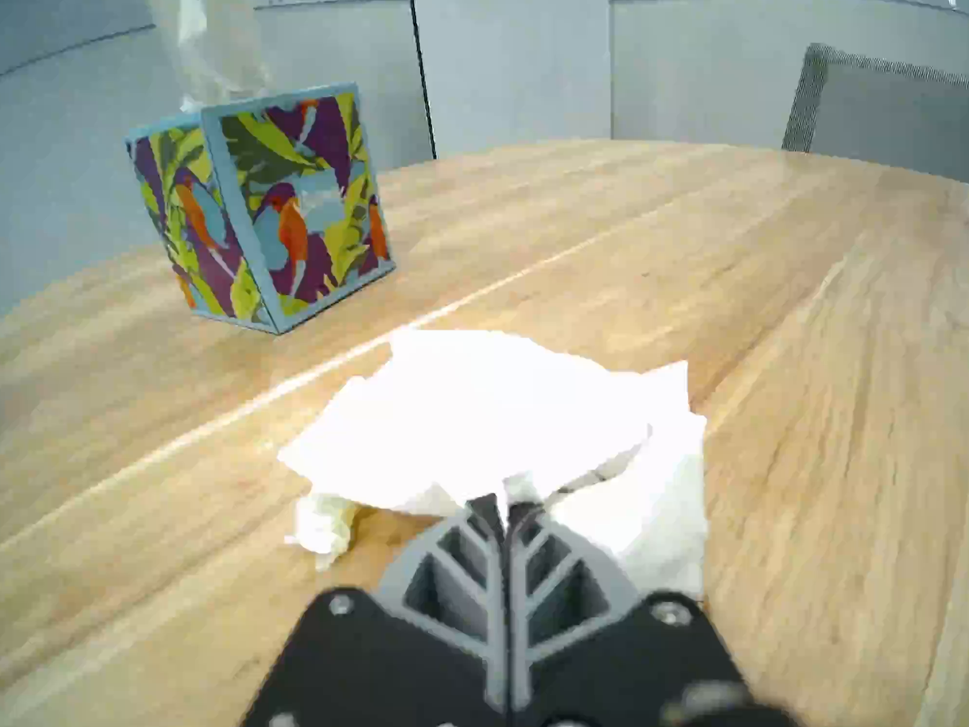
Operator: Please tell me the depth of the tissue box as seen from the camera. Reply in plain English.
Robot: 24.7 cm, roughly.
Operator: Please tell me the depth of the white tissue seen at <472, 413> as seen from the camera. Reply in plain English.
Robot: 14.6 cm, roughly.
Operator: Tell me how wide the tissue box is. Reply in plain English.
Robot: That'd be about 14.7 cm.
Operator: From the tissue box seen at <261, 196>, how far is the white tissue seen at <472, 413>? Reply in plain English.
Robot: Around 19.4 cm, point to point.
